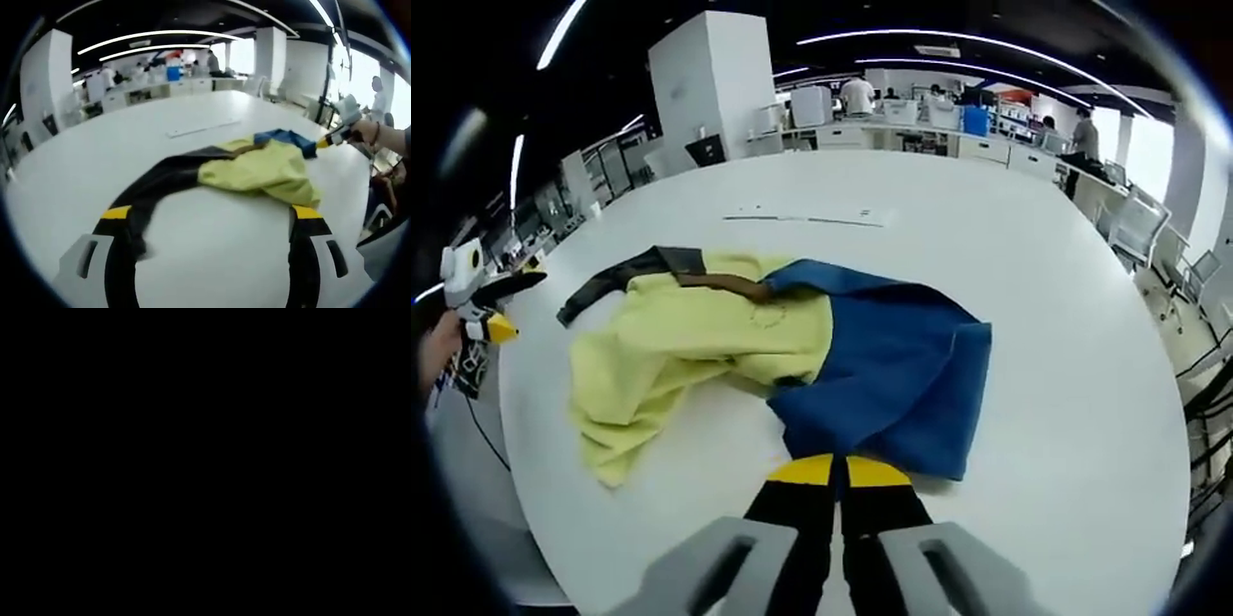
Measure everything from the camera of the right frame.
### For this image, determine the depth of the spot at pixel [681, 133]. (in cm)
202.7 centimetres

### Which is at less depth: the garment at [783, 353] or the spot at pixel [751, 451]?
the spot at pixel [751, 451]

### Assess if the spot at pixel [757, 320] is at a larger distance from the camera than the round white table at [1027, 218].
nope

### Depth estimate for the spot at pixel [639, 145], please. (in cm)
367.9 centimetres

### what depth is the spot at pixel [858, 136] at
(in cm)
178.7 centimetres

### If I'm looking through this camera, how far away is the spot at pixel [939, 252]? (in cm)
29.6 centimetres

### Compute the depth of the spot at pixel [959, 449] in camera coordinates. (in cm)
13.4 centimetres

